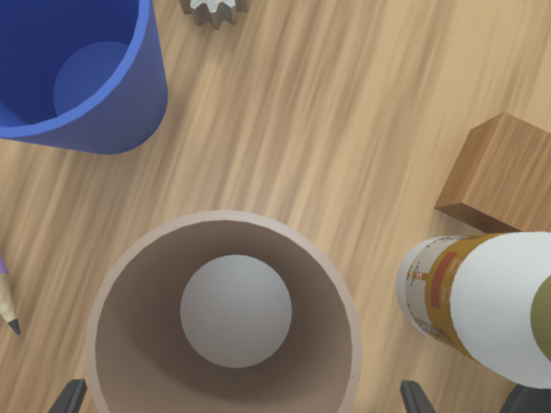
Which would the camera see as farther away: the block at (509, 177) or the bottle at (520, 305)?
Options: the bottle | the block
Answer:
the block
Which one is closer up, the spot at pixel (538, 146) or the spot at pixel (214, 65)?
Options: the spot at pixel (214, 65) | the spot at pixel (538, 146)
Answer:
the spot at pixel (538, 146)
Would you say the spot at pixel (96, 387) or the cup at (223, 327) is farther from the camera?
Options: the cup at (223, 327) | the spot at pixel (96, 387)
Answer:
the cup at (223, 327)
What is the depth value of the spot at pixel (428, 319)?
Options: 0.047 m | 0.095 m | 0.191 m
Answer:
0.191 m
